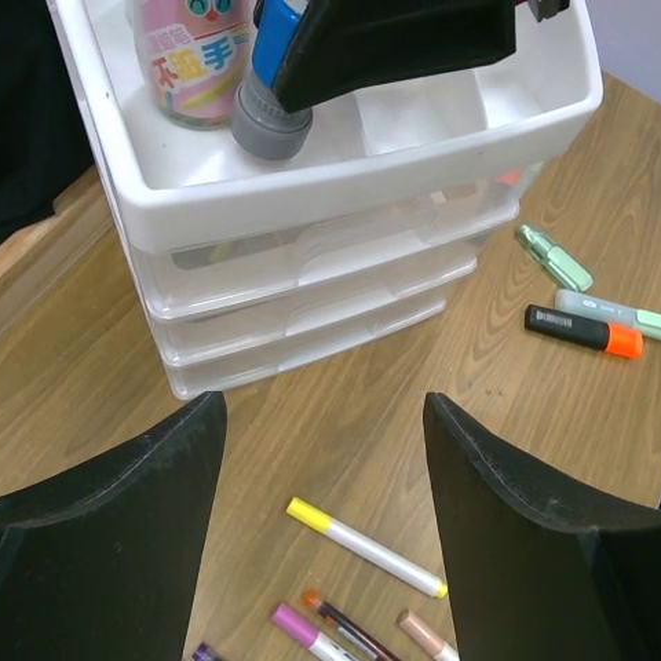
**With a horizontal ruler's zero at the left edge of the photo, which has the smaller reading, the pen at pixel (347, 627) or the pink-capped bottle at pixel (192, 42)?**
the pink-capped bottle

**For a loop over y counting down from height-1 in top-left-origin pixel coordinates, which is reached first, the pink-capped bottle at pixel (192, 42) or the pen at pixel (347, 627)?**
the pen

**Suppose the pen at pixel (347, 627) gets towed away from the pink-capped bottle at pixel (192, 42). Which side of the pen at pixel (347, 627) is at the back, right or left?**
left

